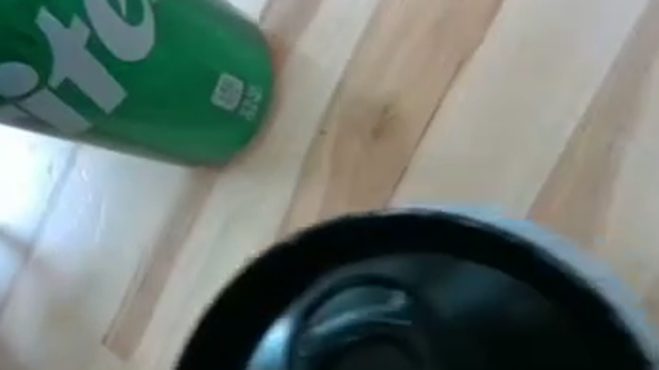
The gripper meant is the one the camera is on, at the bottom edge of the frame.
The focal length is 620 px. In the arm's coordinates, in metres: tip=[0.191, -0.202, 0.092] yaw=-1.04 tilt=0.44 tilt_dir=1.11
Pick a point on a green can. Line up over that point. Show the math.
Green can: at (69, 39)
Going straight down, the gripper lands at: (524, 317)
Error right in the picture: about -0.101 m
Error up in the picture: about 0.072 m
Picture right, in the arm's axes = (cos(yaw), sin(yaw)) = (cos(-1.04), sin(-1.04)) = (0.506, -0.862)
Picture up, in the arm's axes = (-sin(yaw), cos(yaw)) = (0.862, 0.506)
Move = error right * picture right + error up * picture up = -0.101 * (0.506, -0.862) + 0.072 * (0.862, 0.506) = (0.011, 0.123) m
Goal = tip + move = (0.191, -0.202) + (0.011, 0.123) = (0.202, -0.079) m
Distance to move = sqrt(0.011^2 + 0.123^2) = 0.123 m
Already lined up (within 0.02 m)? 0.123 >= 0.02, so no
